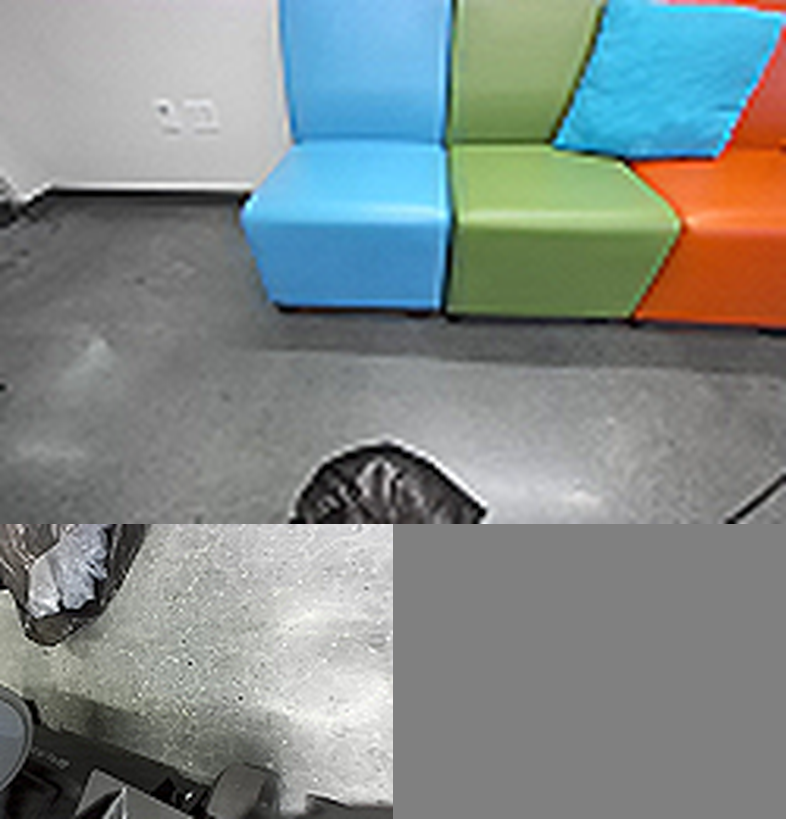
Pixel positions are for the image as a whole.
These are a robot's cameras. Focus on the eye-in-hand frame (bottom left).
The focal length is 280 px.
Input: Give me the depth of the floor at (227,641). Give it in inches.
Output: 16.4 inches
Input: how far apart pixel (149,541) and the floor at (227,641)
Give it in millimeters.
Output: 203 millimeters
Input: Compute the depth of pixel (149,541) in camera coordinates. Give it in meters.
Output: 0.442 meters
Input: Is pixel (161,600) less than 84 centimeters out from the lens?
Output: yes
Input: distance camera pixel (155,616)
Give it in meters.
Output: 0.465 meters
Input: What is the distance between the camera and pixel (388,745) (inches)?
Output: 13.8 inches
